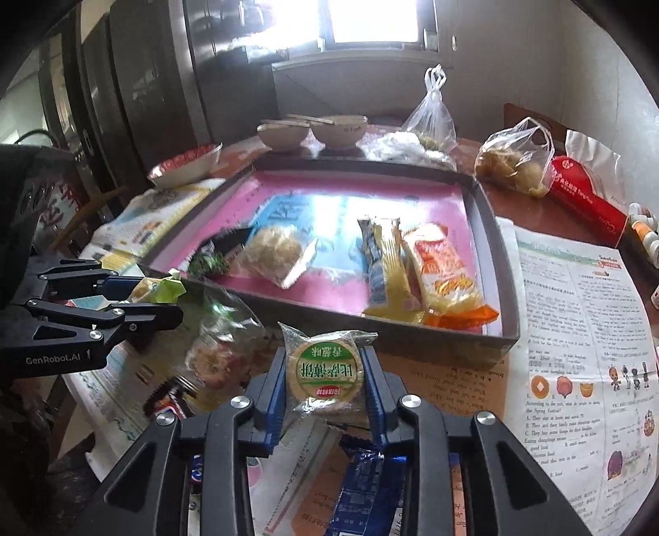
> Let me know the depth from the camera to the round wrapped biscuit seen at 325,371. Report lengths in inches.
~4 in
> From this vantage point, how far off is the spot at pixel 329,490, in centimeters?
~10 cm
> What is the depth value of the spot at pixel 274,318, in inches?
~6 in
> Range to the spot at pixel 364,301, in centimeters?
~18 cm
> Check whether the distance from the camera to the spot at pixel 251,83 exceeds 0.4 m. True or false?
true
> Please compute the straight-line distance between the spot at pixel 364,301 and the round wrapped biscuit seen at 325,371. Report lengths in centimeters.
~8 cm
